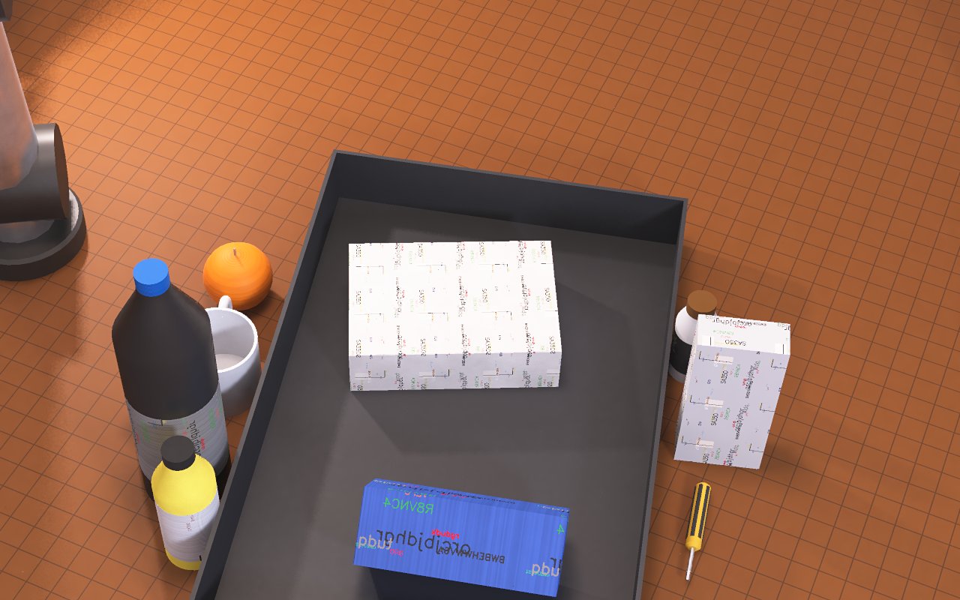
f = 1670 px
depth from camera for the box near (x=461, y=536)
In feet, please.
approx. 5.0 ft
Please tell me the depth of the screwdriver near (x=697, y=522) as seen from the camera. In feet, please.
approx. 5.4 ft
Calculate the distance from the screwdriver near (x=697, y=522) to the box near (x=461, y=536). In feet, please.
approx. 0.8 ft
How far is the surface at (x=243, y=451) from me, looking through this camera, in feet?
approx. 5.3 ft
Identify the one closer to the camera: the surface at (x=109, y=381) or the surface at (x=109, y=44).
the surface at (x=109, y=381)
